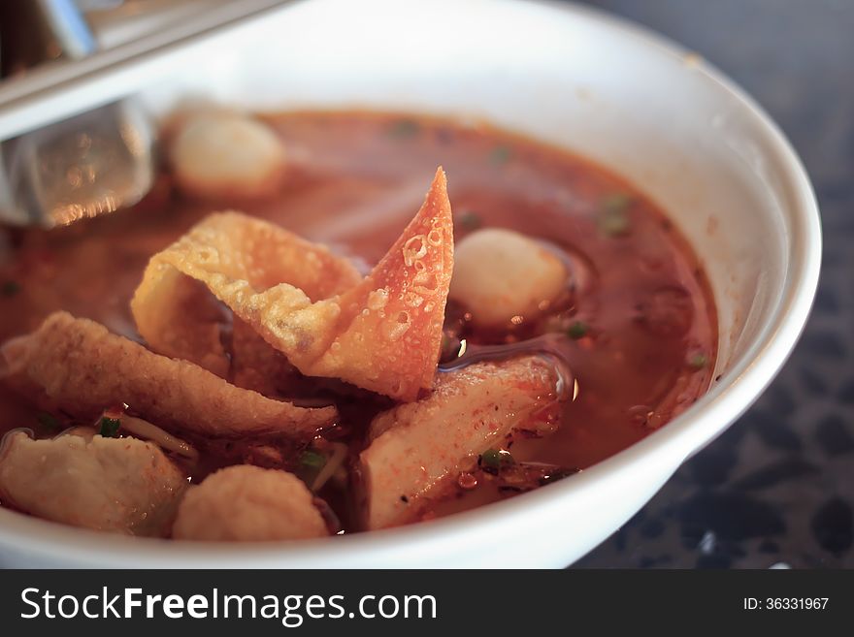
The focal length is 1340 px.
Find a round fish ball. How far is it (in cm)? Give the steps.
Location: (249, 507)
Opposite edges: (178, 509), (315, 507)
Apparent size = sqrt((315 - 178)^2 + (509 - 507)^2) = 137 px
Physical size: about 2.6 cm
Distance from the camera = focal length * physical size / apparent size = 1340 * 2.6 / 137 = 25.4 cm
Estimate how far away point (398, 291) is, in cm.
27.9
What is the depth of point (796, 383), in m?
0.343
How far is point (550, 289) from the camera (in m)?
0.332
